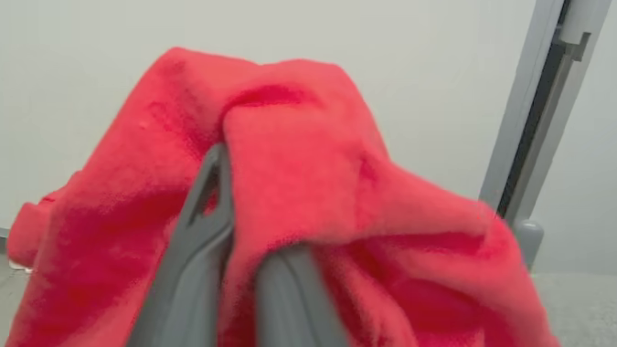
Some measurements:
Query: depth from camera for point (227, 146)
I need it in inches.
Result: Close to 3.6 in.
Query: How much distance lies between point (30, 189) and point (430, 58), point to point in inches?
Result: 26.0 in or so.
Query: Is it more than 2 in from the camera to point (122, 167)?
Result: yes
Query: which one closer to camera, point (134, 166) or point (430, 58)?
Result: Point (134, 166) is closer.
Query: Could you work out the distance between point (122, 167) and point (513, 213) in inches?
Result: I'd say 26.4 in.
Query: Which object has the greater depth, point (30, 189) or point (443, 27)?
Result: I'd go with point (30, 189).
